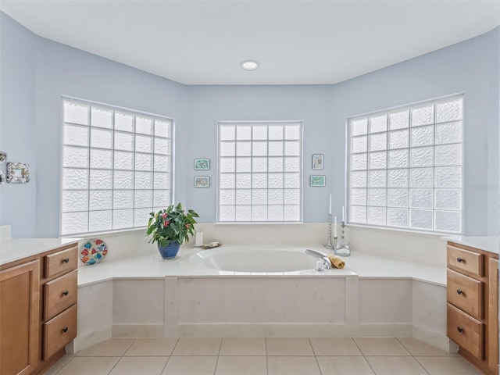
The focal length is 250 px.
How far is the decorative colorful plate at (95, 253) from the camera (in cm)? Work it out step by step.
Edges: (79, 251), (107, 251)
Physical span ≈ 27.9 cm
Apparent span = 107 - 79 = 28 px
Distance = focal length * physical span / apparent span = 250 * 27.9 / 28 = 249.1 cm
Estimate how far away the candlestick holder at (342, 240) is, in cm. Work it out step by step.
Edges: (342, 221), (342, 256)
Physical span ≈ 38.9 cm
Apparent span = 256 - 221 = 35 px
Distance = focal length * physical span / apparent span = 250 * 38.9 / 35 = 277.9 cm
